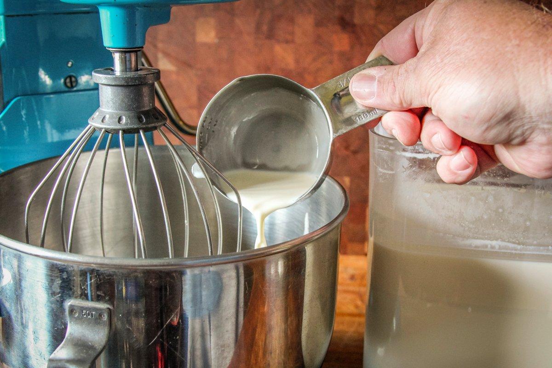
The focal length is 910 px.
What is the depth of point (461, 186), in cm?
51.8
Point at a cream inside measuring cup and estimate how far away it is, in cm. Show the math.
Position in the image: (267, 193)
Edges: (231, 198), (315, 180)
Size in pixels = sqrt((315 - 231)^2 + (198 - 180)^2) = 86 px
Real size ≈ 5.1 cm
Distance from the camera = focal length * real size / size in pixels = 910 * 5.1 / 86 = 54.0 cm
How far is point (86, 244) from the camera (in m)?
0.599
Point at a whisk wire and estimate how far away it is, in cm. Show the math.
Position in the image: (221, 177)
Edges: (168, 124), (240, 250)
Size in pixels = sqrt((240 - 168)^2 + (250 - 124)^2) = 145 px
Real size ≈ 7.8 cm
Distance from the camera = focal length * real size / size in pixels = 910 * 7.8 / 145 = 49.0 cm
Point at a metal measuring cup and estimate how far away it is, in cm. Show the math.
Position in the image: (281, 122)
Edges: (197, 139), (386, 111)
Size in pixels = sqrt((386 - 197)^2 + (139 - 111)^2) = 191 px
Real size ≈ 11.3 cm
Distance from the camera = focal length * real size / size in pixels = 910 * 11.3 / 191 = 53.8 cm
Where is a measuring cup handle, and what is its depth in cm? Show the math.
Position in the image: (345, 102)
Edges: (333, 135), (379, 56)
Size in pixels = sqrt((379 - 333)^2 + (135 - 56)^2) = 91 px
Real size ≈ 5.1 cm
Distance from the camera = focal length * real size / size in pixels = 910 * 5.1 / 91 = 51.0 cm
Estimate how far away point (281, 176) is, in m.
0.546
